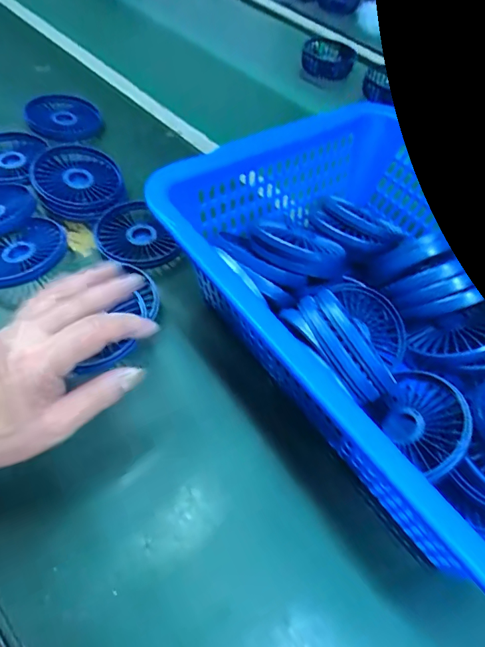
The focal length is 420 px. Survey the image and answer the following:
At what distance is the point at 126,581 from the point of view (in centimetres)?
27.0

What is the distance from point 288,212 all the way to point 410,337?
0.565 ft

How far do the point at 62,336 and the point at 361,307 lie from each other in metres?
0.25

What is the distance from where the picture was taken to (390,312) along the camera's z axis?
37.3cm

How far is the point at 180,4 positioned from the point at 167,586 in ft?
4.26

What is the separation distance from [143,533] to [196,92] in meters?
1.46

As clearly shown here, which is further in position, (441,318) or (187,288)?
(187,288)

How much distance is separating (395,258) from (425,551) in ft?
0.74

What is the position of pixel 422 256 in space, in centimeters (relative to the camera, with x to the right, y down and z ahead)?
(15.0, -5.6, 35.5)

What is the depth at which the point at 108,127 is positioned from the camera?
21.49 inches

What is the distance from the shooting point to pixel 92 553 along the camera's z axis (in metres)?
0.28

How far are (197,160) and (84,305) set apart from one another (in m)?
0.15

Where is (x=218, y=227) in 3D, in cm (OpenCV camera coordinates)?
(-2.2, -8.7, 38.7)

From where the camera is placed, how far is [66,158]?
46.1 centimetres

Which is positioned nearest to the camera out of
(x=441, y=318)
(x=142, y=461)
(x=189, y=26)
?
(x=142, y=461)

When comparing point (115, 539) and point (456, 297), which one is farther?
point (456, 297)

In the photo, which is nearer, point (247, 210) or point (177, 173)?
point (177, 173)

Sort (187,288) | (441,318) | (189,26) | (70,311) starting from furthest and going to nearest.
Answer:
(189,26) > (187,288) > (441,318) > (70,311)

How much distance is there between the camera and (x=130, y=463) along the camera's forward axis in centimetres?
31.8

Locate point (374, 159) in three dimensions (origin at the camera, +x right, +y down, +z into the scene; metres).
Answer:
(0.143, -0.178, 0.459)

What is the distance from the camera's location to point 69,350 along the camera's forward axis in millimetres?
243

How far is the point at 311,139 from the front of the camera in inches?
15.77

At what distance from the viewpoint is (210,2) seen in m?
1.10
